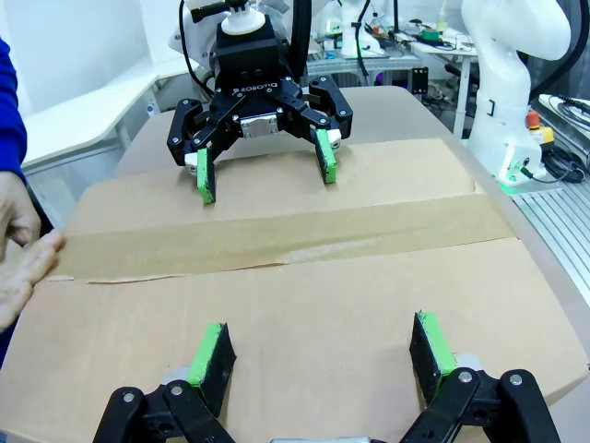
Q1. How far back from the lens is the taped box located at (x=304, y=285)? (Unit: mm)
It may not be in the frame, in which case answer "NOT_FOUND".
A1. 173mm

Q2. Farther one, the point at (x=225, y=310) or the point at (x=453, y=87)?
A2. the point at (x=453, y=87)

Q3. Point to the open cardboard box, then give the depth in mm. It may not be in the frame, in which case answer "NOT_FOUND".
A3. NOT_FOUND

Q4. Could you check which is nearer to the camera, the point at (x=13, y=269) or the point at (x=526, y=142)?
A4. the point at (x=13, y=269)

